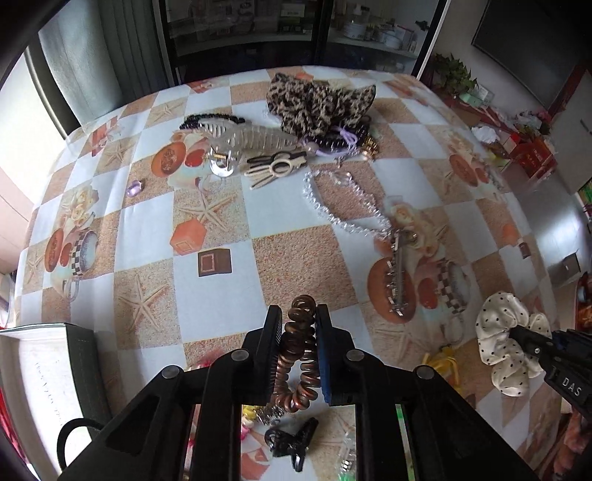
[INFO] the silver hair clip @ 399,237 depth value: 17.5 cm
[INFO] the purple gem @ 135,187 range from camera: 18.2 cm
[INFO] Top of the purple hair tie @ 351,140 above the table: 1.9 cm
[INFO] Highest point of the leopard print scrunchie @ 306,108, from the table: 4.5 cm
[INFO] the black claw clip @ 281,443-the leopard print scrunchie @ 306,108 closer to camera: the black claw clip
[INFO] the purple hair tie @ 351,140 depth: 20.2 cm
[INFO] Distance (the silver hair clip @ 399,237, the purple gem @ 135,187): 25.4 cm
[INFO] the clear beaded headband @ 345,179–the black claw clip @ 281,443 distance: 21.1 cm
